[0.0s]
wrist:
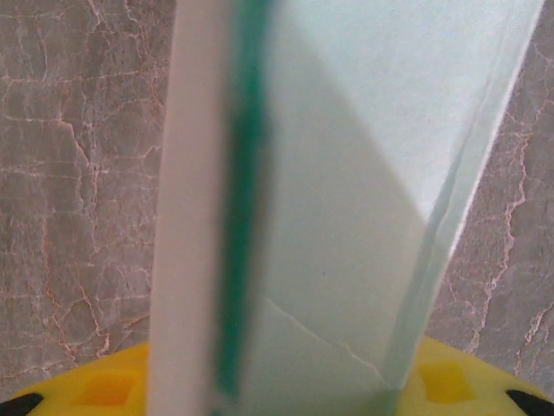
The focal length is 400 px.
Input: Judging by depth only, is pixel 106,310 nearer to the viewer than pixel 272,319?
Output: no
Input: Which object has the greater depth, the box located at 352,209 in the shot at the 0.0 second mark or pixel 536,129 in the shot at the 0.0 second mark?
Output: pixel 536,129 in the shot at the 0.0 second mark
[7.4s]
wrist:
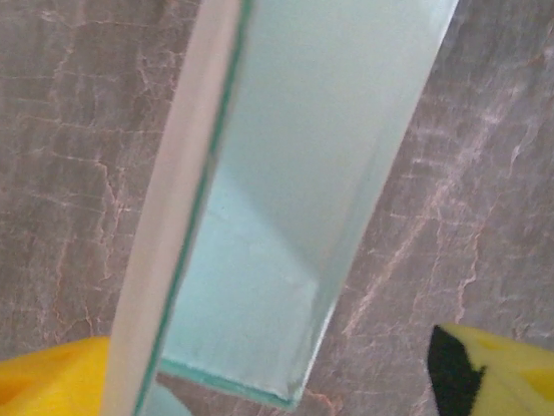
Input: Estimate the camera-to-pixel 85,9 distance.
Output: 6.3 inches
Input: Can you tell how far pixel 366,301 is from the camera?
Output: 7.6 inches
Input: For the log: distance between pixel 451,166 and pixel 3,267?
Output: 8.4 inches
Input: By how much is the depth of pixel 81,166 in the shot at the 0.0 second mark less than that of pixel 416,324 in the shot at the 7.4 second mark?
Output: 1.7 inches
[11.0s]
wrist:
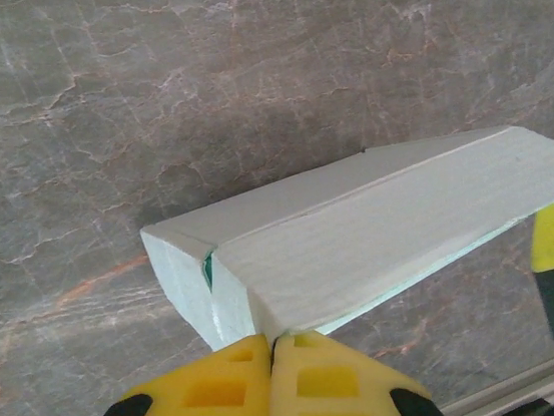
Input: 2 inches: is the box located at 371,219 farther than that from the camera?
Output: yes
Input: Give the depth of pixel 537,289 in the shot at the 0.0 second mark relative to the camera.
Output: 6.8 inches
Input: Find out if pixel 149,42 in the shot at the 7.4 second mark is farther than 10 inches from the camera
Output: no
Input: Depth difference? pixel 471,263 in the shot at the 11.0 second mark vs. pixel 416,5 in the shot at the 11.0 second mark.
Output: 3.5 inches
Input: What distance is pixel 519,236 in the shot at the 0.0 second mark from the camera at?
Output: 6.5 inches
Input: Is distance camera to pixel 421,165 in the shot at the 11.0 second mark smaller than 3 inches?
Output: no
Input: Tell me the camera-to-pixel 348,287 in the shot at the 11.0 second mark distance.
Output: 3.9 inches
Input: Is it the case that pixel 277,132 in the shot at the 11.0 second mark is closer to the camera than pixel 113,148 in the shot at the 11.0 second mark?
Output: no
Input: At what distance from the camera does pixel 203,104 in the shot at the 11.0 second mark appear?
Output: 8.2 inches
